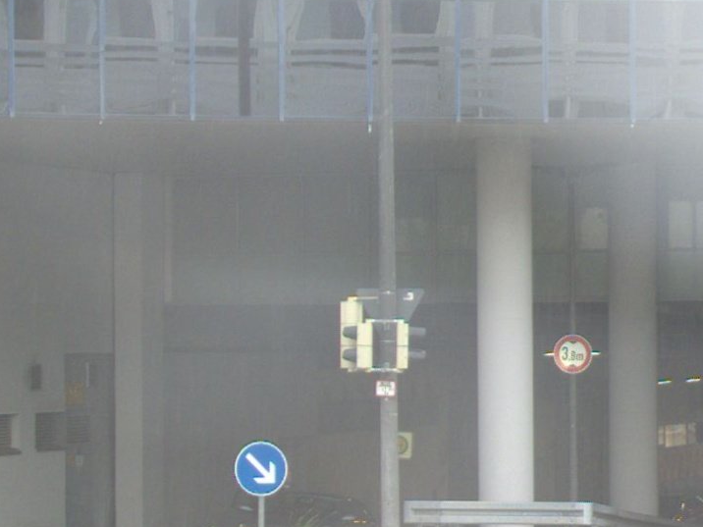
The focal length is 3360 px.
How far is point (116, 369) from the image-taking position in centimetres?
5751

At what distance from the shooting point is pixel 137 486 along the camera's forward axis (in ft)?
192

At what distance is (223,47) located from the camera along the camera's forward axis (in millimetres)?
44742

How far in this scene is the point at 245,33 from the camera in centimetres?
3763

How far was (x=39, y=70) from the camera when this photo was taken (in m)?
44.1

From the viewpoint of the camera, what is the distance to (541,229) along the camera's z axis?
48460mm

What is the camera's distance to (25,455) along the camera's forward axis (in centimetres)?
5388
